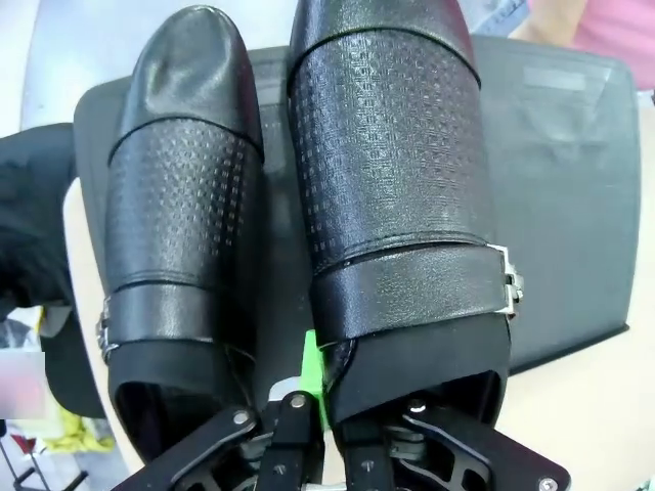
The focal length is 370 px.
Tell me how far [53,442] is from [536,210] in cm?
153.9

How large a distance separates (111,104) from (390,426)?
0.21m

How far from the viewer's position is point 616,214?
0.24 metres

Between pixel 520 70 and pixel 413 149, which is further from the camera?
pixel 520 70

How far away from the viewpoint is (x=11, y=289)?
21.95 inches

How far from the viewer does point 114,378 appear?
12.4 centimetres

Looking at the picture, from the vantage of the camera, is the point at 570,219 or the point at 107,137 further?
the point at 570,219

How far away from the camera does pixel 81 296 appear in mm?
284

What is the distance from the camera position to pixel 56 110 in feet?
3.47

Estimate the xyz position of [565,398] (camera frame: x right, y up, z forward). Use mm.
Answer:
(266, -164, 336)

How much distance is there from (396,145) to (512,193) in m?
0.16

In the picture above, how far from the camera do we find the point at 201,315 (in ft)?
0.44

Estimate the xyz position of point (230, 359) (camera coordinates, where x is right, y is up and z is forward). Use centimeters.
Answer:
(-3.9, -4.3, 14.1)

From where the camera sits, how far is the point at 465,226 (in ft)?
0.34

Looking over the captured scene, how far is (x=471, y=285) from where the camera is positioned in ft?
0.31

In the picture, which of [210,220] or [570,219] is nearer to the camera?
[210,220]

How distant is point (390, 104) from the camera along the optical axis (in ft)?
0.34

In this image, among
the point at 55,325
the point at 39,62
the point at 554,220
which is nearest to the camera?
the point at 554,220

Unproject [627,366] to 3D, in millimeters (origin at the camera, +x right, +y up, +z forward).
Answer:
(380, -146, 347)

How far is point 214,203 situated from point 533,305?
0.767 feet

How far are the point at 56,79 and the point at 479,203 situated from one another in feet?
5.29

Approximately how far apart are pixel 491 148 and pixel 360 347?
7.01 inches

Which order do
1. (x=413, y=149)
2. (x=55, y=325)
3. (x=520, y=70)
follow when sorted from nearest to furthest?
(x=413, y=149) < (x=520, y=70) < (x=55, y=325)
